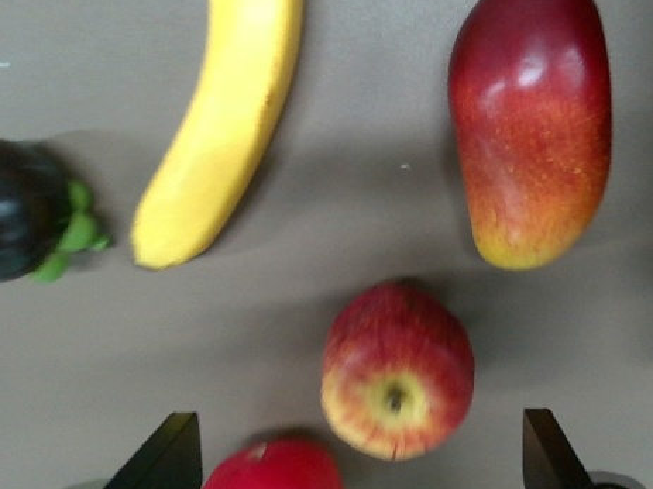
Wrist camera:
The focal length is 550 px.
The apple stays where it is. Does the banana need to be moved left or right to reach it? Right.
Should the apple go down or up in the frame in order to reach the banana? Up.
